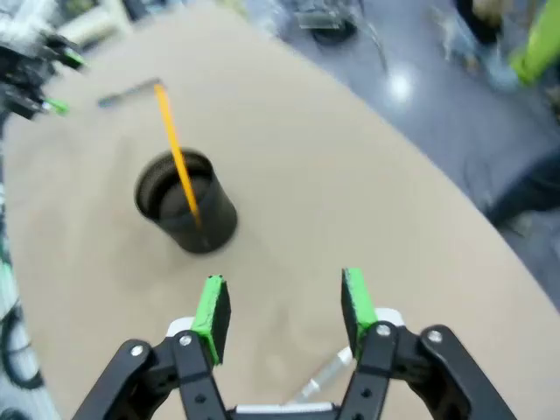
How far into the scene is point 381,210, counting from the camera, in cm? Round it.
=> 35 centimeters
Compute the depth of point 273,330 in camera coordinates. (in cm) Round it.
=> 31 centimeters
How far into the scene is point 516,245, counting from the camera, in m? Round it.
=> 1.12 meters
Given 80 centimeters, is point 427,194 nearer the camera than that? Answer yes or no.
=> Yes
